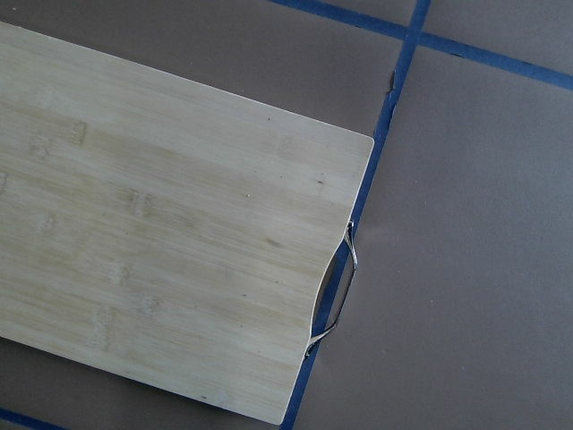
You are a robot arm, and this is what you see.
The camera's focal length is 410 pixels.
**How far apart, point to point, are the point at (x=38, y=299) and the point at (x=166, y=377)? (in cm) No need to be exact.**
The distance is about 12 centimeters.

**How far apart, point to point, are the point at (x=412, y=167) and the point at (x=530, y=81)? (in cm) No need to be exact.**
The distance is about 11 centimeters.

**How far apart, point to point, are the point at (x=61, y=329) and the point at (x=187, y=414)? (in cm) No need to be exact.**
The distance is about 12 centimeters.

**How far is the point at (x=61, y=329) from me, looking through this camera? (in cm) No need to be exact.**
Roughly 33 centimeters.

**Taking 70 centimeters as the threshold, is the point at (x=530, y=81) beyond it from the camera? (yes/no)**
No

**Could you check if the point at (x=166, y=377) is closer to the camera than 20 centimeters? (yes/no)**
No

